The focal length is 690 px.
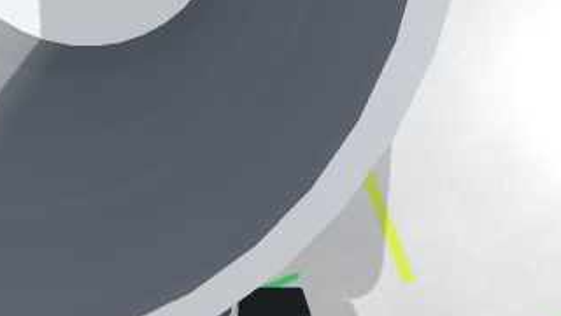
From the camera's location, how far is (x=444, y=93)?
131 mm

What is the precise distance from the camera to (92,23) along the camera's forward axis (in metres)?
0.12

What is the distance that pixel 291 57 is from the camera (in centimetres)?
6.7

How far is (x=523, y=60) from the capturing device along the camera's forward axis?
13.0 cm

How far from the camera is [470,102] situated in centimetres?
13.2

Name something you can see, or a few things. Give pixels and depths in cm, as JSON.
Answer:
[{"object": "cup", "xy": [42, 81], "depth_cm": 10.3}]
